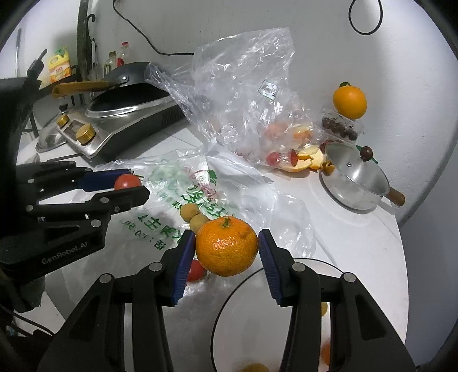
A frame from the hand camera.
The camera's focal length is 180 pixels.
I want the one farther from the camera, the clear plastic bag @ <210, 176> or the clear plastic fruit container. The clear plastic fruit container.
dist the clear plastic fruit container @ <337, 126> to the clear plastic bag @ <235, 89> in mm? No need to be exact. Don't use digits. Two hundred ninety-seven millimetres.
